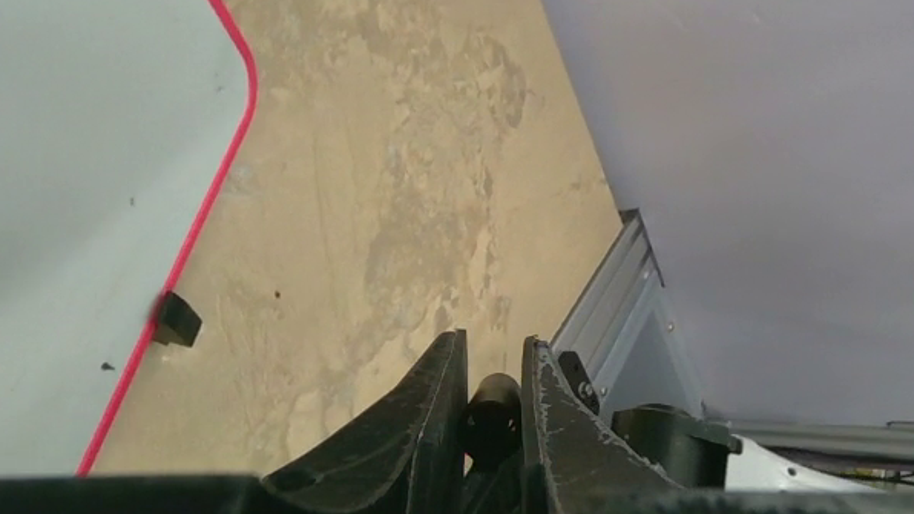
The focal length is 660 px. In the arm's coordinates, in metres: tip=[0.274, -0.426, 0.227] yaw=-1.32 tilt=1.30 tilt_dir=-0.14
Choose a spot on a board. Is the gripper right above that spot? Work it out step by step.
Board: pixel (8, 161)
Spot straight below the gripper: (125, 375)
Gap right in the picture: about -0.062 m
Gap up in the picture: about 0.055 m
Picture right, in the arm's axes = (cos(yaw), sin(yaw)) = (cos(-1.32), sin(-1.32)) = (0.248, -0.969)
Picture up, in the arm's axes = (-sin(yaw), cos(yaw)) = (0.969, 0.248)
Move = gap right * picture right + gap up * picture up = -0.062 * (0.248, -0.969) + 0.055 * (0.969, 0.248) = (0.038, 0.074) m
Target = tip + move = (0.274, -0.426) + (0.038, 0.074) = (0.312, -0.352) m
Distance to move = sqrt(0.038^2 + 0.074^2) = 0.083 m
Lined up (within 0.02 m)? 0.083 >= 0.02, so no
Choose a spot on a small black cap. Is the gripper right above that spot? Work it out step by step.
Small black cap: pixel (178, 321)
Spot straight below the gripper: (125, 375)
Gap right in the picture: about 0.017 m
Gap up in the picture: about 0.022 m
Picture right, in the arm's axes = (cos(yaw), sin(yaw)) = (cos(-1.32), sin(-1.32)) = (0.248, -0.969)
Picture up, in the arm's axes = (-sin(yaw), cos(yaw)) = (0.969, 0.248)
Move = gap right * picture right + gap up * picture up = 0.017 * (0.248, -0.969) + 0.022 * (0.969, 0.248) = (0.026, -0.011) m
Target = tip + move = (0.274, -0.426) + (0.026, -0.011) = (0.300, -0.437) m
Distance to move = sqrt(0.026^2 + (-0.011)^2) = 0.028 m
Lined up (within 0.02 m)? 0.028 >= 0.02, so no
